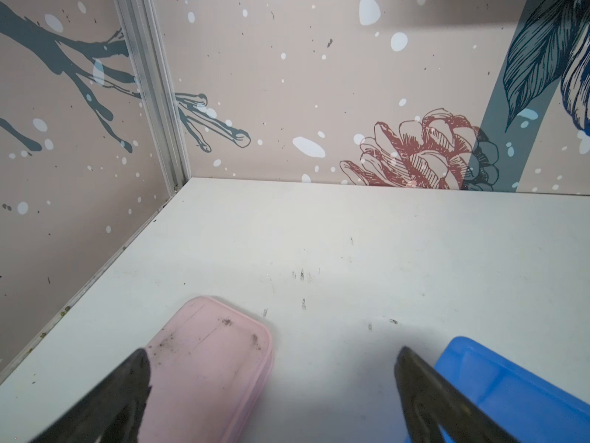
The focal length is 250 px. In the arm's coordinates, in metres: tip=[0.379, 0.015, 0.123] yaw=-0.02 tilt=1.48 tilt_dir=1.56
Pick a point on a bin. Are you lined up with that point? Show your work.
Bin: pixel (531, 398)
Where the gripper would land if it went straight down: below the picture
Gap right in the picture ≈ 0.145 m
Gap up in the picture ≈ 0.013 m
Picture right, in the arm's axes = (cos(yaw), sin(yaw)) = (cos(-0.02), sin(-0.02)) = (1.000, -0.020)
Picture up, in the arm's axes = (-sin(yaw), cos(yaw)) = (0.020, 1.000)
Move = gap right * picture right + gap up * picture up = 0.145 * (1.000, -0.020) + 0.013 * (0.020, 1.000) = (0.145, 0.010) m
New position = tip + move = (0.379, 0.015) + (0.145, 0.010) = (0.524, 0.025) m
Length of the move = sqrt(0.145^2 + 0.010^2) = 0.145 m
Lined up (within 0.02 m)? 0.145 >= 0.02, so no
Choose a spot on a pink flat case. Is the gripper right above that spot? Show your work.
Pink flat case: pixel (209, 365)
Where the gripper would land if it went straight down: below the picture
Gap right in the picture ≈ -0.045 m
Gap up in the picture ≈ 0.043 m
Picture right, in the arm's axes = (cos(yaw), sin(yaw)) = (cos(-0.02), sin(-0.02)) = (1.000, -0.020)
Picture up, in the arm's axes = (-sin(yaw), cos(yaw)) = (0.020, 1.000)
Move = gap right * picture right + gap up * picture up = -0.045 * (1.000, -0.020) + 0.043 * (0.020, 1.000) = (-0.044, 0.044) m
New position = tip + move = (0.379, 0.015) + (-0.044, 0.044) = (0.335, 0.059) m
Length of the move = sqrt((-0.044)^2 + 0.044^2) = 0.062 m
Lined up (within 0.02 m)? 0.062 >= 0.02, so no
